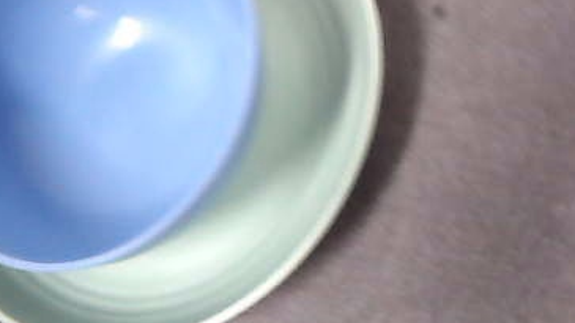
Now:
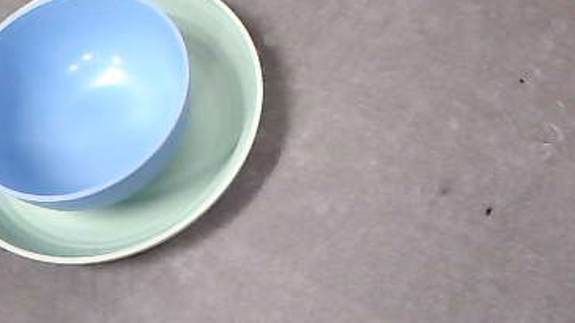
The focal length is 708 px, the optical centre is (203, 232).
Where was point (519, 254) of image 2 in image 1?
[491, 57]
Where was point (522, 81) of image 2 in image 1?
out of view
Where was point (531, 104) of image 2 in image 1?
out of view
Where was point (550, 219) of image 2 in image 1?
out of view
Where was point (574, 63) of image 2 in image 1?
out of view
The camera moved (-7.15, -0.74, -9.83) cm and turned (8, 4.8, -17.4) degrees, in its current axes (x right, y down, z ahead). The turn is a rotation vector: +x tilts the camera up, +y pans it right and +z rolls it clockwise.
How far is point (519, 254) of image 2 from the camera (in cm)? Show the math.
Match in image 1: (491, 57)
Lens distortion: small
Without the rotation = (491, 57) rotated by (-8, -4.8, 17.4) degrees = (443, 242)
Parallax in x = 443 - 519 = -76 px
Pixels from centre = 443 - 203 = 240 px
Depth = (focal length × move right - pixels from centre × move ahead) / parallax = (708 × (-7.15) - 240 × (-9.83)) / (-76) = (-5062.2 - (-2359.2)) / (-76) = -2703 / (-76) = 35.6 cm
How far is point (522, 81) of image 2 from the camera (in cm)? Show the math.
Match in image 1: out of view, so can't triangulate
Depth ≈ 40.1 cm
